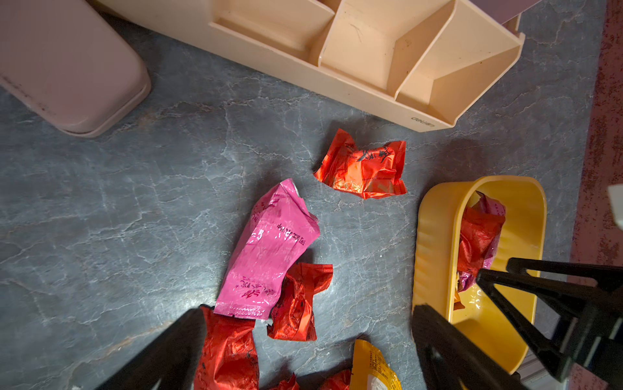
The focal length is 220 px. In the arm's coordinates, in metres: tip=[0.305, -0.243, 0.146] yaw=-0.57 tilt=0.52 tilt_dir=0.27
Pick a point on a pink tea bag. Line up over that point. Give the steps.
Pink tea bag: at (282, 229)
Where the gripper would land: (270, 250)
Gap right in the picture ~ 0.009 m
Gap up in the picture ~ 0.015 m
Picture right, in the arm's axes = (cos(yaw), sin(yaw)) = (cos(-0.57), sin(-0.57)) = (0.842, -0.540)
Picture up, in the arm's axes = (-sin(yaw), cos(yaw)) = (0.540, 0.842)
Move = gap right * picture right + gap up * picture up = 0.009 * (0.842, -0.540) + 0.015 * (0.540, 0.842) = (0.016, 0.008) m
Target = tip + move = (0.305, -0.243) + (0.016, 0.008) = (0.321, -0.235) m
Distance to move = sqrt(0.016**2 + 0.008**2) = 0.018 m
Already lined up (within 0.02 m)? 0.018 < 0.02, so yes
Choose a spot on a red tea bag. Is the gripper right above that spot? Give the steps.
Red tea bag: at (308, 278)
Where the gripper would land: (270, 250)
Gap right in the picture ~ 0.040 m
Gap up in the picture ~ -0.038 m
Picture right, in the arm's axes = (cos(yaw), sin(yaw)) = (cos(-0.57), sin(-0.57)) = (0.842, -0.540)
Picture up, in the arm's axes = (-sin(yaw), cos(yaw)) = (0.540, 0.842)
Move = gap right * picture right + gap up * picture up = 0.040 * (0.842, -0.540) + (-0.038) * (0.540, 0.842) = (0.013, -0.054) m
Target = tip + move = (0.305, -0.243) + (0.013, -0.054) = (0.318, -0.297) m
Distance to move = sqrt(0.013**2 + (-0.054)**2) = 0.056 m
Lined up (within 0.02 m)? 0.056 >= 0.02, so no
